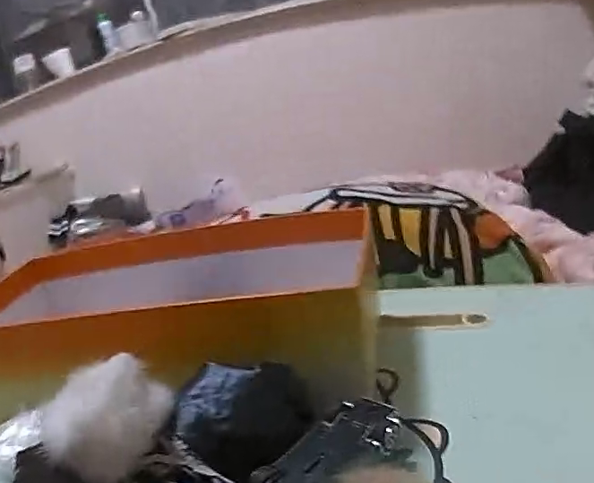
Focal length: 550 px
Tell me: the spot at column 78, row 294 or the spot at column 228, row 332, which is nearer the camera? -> the spot at column 228, row 332
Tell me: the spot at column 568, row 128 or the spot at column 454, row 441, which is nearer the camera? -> the spot at column 454, row 441
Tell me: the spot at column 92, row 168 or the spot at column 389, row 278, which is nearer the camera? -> the spot at column 389, row 278
